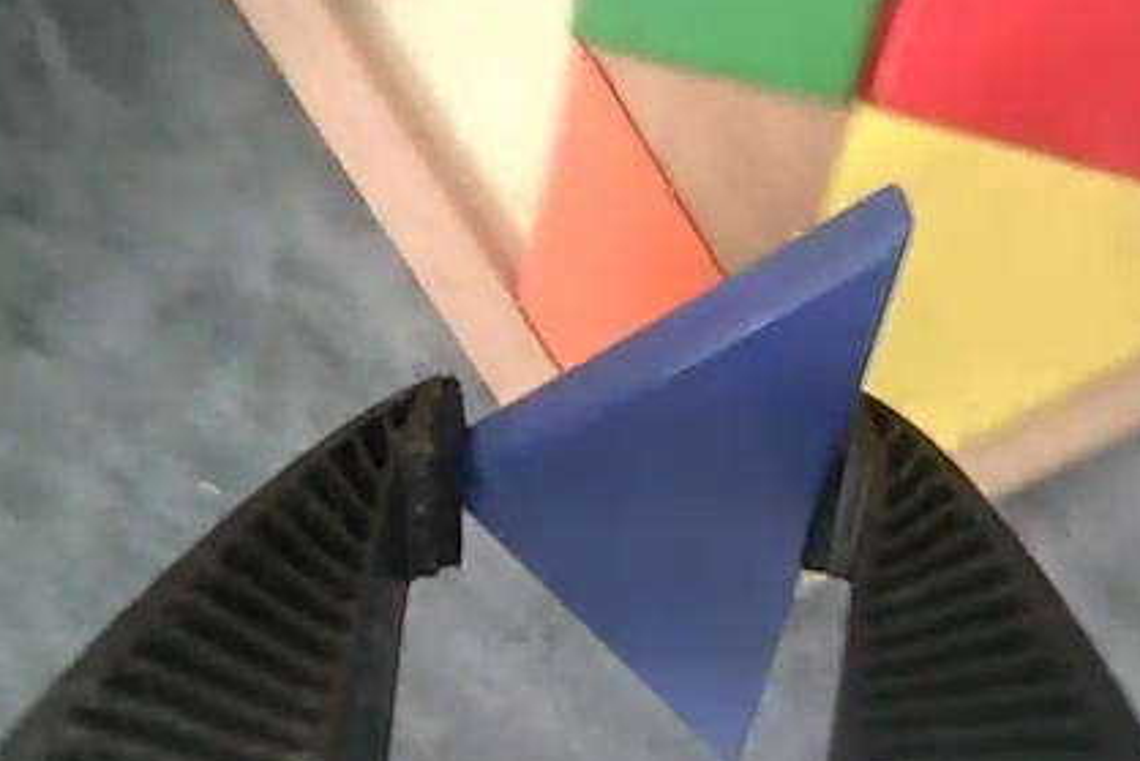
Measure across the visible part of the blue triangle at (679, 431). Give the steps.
Real size ≈ 2.9 cm
Opposite edges: (545, 387), (825, 479)
Apparent size = √((825 - 545)² + (479 - 387)²) = 295 px
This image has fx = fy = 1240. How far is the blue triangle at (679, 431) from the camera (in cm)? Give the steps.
Distance from the camera = focal length × real size / apparent size = 1240 × 2.9 / 295 = 12.2 cm
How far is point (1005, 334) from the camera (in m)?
0.165
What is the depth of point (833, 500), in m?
0.121
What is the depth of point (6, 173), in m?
0.169
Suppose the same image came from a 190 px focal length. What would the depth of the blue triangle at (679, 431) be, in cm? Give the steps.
Distance from the camera = focal length × real size / apparent size = 190 × 2.9 / 295 = 1.9 cm
